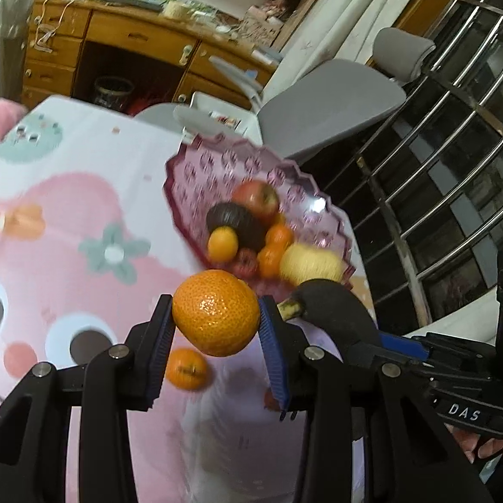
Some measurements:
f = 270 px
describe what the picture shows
A black two-jaw gripper holds an orange citrus fruit over a table with a colourful patterned cloth, with a pink bowl of fruit behind it and a wooden desk and grey chair in the background.
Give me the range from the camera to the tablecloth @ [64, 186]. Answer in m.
~0.282 m
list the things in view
Gripper jaws, orange citrus fruits, a pink bowl of mixed fruit, a patterned tablecloth, a grey chair, a wooden desk with drawers, and a window with metal bars.
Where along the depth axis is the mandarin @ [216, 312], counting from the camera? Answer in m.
~0.099 m
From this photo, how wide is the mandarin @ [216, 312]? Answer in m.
~0.037 m
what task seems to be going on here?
Looks like picking up and moving fruit, with an orange citrus fruit currently in the gripper near the fruit bowl.
